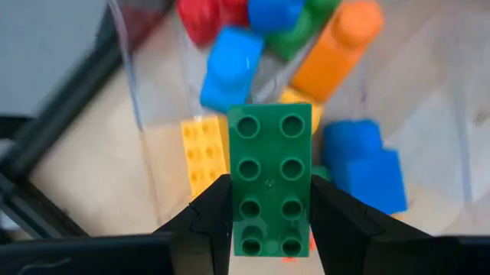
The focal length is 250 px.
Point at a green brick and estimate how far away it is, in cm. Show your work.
Location: (269, 127)
Edge pixels: (269, 105), (269, 256)
Apparent size = 256 − 105 = 151 px
Actual size ≈ 6.0 cm
Distance from the camera = focal length × actual size ÷ apparent size = 250 × 6.0 ÷ 151 = 9.9 cm
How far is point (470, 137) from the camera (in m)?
0.207
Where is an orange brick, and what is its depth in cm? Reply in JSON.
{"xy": [353, 27], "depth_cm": 15.1}
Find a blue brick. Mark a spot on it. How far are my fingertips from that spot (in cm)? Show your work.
Where the fingertips would meet: pixel (270, 183), depth ≈ 11.0 cm
Blue brick: pixel (235, 53), depth ≈ 15.9 cm
Forward = object depth − fingertip depth = 15.9 − 11.0 = 4.9 cm
Right of the fingertips ≈ -1.8 cm
Down from the fingertips ≈ -7.4 cm
Straight-line distance = √(forward² + right² + down²) = √(4.9² + (-1.8)² + (-7.4)²) = 9.1 cm
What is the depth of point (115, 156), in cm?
22.4
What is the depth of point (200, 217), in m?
0.068
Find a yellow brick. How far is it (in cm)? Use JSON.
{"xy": [292, 96], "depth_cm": 17.1}
